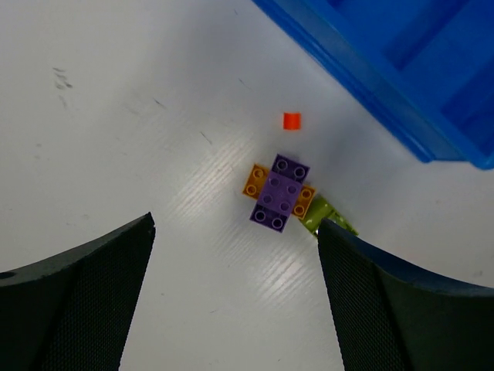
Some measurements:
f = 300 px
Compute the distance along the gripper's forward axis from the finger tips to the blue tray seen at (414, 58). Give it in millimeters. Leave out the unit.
190
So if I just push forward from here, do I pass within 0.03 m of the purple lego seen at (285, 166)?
no
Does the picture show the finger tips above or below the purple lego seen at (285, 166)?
below
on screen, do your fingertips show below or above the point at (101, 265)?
above
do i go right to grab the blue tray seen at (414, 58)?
yes
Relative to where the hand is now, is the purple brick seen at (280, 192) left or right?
right
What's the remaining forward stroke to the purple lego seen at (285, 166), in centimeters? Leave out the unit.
10
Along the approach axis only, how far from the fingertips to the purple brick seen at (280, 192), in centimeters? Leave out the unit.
8
